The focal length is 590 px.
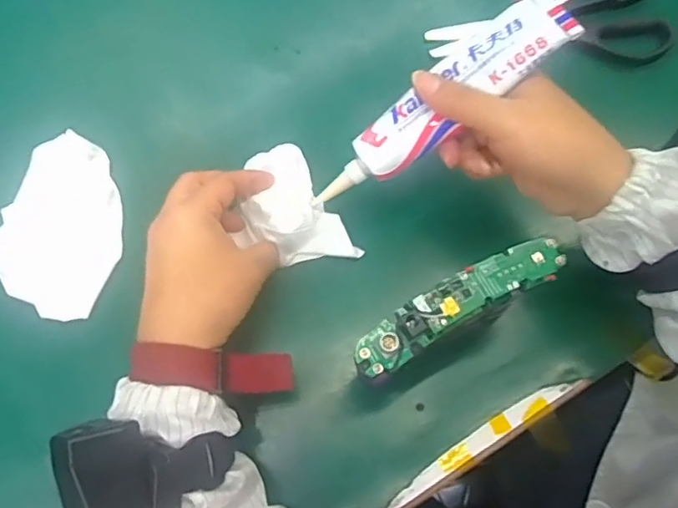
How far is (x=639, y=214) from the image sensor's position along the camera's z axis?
1.005ft

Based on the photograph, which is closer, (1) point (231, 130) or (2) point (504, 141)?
(2) point (504, 141)

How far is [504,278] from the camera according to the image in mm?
299

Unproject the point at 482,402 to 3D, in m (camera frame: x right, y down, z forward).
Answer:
(0.089, 0.092, 0.365)

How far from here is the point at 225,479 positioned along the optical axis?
30.2 centimetres

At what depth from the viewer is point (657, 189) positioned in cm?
30.6

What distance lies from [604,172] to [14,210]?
1.190ft

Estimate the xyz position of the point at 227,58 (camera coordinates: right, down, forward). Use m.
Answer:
(-0.086, -0.150, 0.454)

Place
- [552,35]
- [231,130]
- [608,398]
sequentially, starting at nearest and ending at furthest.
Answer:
[552,35] → [231,130] → [608,398]

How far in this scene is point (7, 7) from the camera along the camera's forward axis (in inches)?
18.26

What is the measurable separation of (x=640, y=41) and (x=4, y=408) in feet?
1.751

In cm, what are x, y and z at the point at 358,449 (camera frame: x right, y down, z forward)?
(1.2, 12.3, 37.2)

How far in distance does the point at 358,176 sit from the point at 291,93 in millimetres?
124

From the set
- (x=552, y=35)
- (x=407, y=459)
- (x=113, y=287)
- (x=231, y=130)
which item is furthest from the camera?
(x=231, y=130)

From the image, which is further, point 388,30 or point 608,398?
point 608,398

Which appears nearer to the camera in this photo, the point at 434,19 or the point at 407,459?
the point at 407,459

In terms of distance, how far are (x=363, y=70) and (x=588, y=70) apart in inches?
6.97

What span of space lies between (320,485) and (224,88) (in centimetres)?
29.2

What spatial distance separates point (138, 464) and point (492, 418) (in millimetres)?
212

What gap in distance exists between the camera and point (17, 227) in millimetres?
384

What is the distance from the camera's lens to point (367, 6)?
46.9 cm

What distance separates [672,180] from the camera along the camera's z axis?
1.002 feet

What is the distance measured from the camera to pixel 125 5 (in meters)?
0.471
